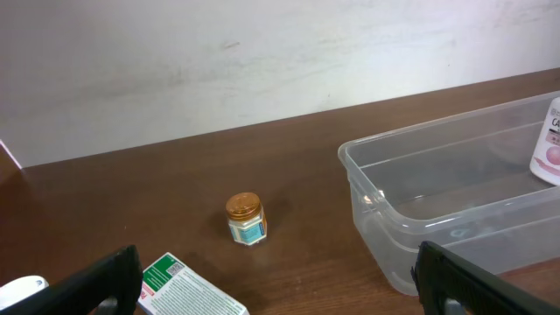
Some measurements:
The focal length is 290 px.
How much further along its pointing direction must the tool tip go to reach the level of the container at (446,188)? Measure in inches. Answer in JSON.
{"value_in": 9.2}
Does reaching the bottle at (243,206) mean moving the hand left or right? Answer in JSON.
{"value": "left"}
would 5 inches of forward travel leave the gripper short of the bottle at (243,206)
Answer in JSON.
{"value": true}
